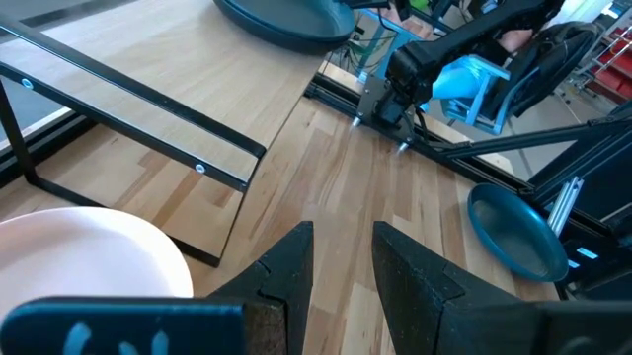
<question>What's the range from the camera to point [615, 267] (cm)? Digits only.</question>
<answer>72.3</answer>
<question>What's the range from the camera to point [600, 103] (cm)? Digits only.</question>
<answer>398.4</answer>
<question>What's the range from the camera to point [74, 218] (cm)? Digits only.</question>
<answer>29.2</answer>
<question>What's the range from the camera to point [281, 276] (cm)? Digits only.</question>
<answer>6.7</answer>
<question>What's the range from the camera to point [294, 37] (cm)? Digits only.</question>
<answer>36.1</answer>
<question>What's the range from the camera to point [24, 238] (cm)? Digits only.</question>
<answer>27.2</answer>
